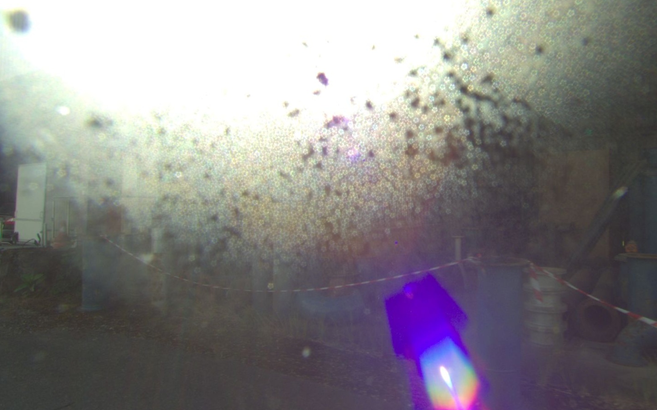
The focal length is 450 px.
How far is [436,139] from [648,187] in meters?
13.8

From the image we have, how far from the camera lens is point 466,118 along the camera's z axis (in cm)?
1560

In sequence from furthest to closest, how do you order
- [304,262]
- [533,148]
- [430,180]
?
[430,180]
[533,148]
[304,262]

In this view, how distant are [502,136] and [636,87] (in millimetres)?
6304

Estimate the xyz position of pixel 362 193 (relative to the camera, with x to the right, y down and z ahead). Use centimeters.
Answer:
(136, -42, 1742)

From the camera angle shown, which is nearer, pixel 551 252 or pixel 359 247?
pixel 359 247

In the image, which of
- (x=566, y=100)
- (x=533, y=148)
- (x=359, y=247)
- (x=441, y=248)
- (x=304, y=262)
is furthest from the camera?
(x=533, y=148)

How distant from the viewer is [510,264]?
1052 cm

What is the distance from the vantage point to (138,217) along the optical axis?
782cm

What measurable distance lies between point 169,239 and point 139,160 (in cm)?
459

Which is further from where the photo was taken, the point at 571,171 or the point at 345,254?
the point at 571,171

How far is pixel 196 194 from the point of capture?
1101cm

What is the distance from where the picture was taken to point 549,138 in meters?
16.6

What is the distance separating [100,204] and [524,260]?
1015 centimetres

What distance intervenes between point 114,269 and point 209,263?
1.71 metres

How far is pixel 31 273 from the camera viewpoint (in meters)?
7.18

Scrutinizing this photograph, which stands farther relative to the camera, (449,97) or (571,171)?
(449,97)

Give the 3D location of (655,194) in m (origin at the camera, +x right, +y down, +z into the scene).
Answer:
(4.15, -0.12, 5.35)

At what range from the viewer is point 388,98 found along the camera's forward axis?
47.1 feet

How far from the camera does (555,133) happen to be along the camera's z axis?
1640 centimetres

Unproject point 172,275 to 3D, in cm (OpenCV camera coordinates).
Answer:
(-252, 110, 769)

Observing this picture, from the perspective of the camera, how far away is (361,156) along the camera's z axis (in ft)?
71.3

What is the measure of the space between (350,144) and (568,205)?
12268 millimetres
